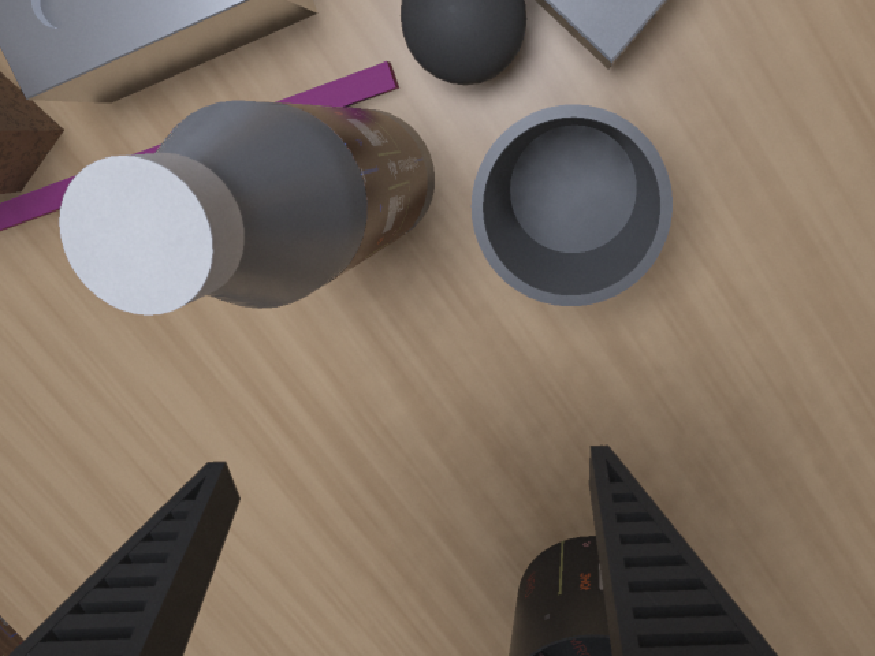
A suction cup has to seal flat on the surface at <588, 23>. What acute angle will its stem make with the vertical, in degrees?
approx. 0°

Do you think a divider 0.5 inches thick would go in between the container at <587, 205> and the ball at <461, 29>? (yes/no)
yes

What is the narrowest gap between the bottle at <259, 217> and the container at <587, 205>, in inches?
approx. 1.0 inches

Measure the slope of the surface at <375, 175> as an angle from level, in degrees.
approx. 90°

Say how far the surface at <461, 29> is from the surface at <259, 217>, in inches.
approx. 4.2 inches

